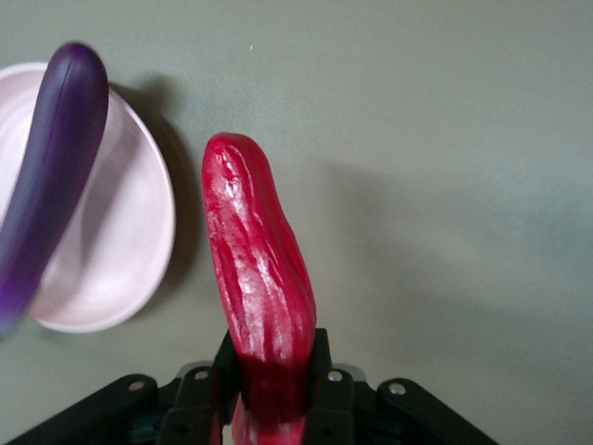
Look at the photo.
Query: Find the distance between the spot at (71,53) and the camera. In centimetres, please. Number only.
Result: 20.4
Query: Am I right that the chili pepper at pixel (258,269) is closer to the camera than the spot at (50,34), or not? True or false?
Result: True
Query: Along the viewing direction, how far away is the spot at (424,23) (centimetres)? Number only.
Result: 22.1
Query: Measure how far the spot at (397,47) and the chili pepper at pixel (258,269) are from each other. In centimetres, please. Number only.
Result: 18.3
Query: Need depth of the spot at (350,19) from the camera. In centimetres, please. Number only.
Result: 22.9
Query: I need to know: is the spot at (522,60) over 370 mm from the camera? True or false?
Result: False
